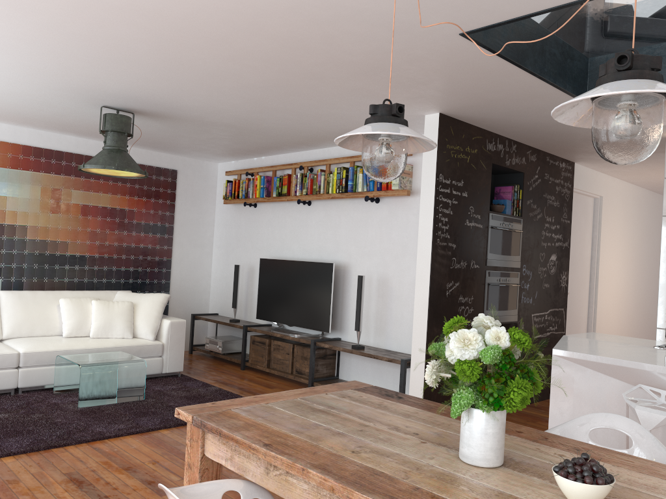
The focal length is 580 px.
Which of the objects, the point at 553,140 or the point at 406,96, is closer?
the point at 406,96

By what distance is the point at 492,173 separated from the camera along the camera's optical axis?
563cm

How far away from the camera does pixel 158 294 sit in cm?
602

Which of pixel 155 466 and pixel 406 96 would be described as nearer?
pixel 155 466

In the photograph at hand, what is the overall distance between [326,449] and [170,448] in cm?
241

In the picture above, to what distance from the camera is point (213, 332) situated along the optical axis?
301 inches

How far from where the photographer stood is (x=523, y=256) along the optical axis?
18.0 ft

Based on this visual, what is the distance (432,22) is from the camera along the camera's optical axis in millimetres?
2835

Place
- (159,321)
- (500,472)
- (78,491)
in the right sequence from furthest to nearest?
(159,321), (78,491), (500,472)

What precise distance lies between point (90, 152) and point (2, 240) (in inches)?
53.3

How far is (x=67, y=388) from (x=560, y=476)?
4.63 meters

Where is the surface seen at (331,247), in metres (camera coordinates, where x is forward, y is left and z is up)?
(6.09, 0.02, 0.02)

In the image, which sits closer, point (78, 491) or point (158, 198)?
point (78, 491)

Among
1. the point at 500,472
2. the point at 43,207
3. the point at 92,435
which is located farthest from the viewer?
the point at 43,207

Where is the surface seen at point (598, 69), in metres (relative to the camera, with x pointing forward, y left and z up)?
(3.93, -1.81, 1.23)

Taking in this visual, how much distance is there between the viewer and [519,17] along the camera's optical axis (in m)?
2.71

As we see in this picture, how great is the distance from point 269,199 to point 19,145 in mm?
2682

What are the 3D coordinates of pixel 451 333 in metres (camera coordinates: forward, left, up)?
(1.72, -0.35, -0.25)

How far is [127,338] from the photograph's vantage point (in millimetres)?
5649

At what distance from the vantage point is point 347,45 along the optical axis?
10.5ft

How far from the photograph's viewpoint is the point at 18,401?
4.61 meters

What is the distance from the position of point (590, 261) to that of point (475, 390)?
226 inches

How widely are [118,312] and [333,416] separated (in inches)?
163
